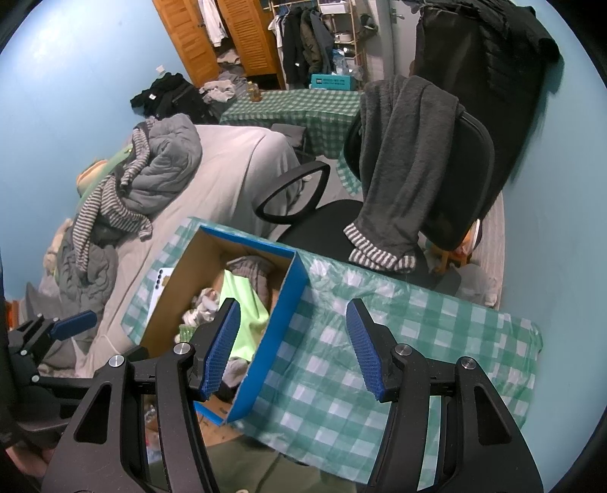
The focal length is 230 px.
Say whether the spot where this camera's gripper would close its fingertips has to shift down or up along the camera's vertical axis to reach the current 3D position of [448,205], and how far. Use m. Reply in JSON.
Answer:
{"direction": "up", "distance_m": 0.135}

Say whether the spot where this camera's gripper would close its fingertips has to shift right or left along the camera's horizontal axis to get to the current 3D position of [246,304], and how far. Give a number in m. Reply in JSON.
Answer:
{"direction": "left", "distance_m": 0.087}

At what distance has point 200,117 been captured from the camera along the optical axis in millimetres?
1737

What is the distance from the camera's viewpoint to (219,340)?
0.10m

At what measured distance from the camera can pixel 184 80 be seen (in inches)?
62.38

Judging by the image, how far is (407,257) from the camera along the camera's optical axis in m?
0.63

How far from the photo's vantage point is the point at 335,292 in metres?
0.44

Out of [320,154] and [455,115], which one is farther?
[320,154]

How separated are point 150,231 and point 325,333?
1.03 meters

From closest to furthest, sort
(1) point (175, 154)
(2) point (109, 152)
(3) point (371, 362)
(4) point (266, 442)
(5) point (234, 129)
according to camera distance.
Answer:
(3) point (371, 362) < (4) point (266, 442) < (1) point (175, 154) < (5) point (234, 129) < (2) point (109, 152)

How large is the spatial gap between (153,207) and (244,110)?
113.5cm

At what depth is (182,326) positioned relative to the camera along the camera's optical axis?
1.331ft

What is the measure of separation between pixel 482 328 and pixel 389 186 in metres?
0.45

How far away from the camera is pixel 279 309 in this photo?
0.35 metres

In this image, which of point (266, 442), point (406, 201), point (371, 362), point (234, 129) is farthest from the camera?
point (234, 129)

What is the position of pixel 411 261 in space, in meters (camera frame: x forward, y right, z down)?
(0.621, 0.342, 0.044)

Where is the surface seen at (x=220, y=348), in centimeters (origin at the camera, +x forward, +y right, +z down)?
(9.5, -3.3, 4.7)

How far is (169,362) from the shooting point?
0.243 feet

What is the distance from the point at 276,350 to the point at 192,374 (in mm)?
352

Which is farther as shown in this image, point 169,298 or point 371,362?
point 169,298

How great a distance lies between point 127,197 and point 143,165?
193mm

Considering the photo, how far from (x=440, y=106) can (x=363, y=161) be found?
298mm

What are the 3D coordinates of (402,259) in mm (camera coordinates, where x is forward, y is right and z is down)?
(634, 320, 39)

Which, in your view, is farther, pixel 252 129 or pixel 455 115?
pixel 252 129

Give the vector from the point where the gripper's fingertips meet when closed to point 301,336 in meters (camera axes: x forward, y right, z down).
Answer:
(0.283, 0.014, 0.132)

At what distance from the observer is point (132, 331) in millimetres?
487

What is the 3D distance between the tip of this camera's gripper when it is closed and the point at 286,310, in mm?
270
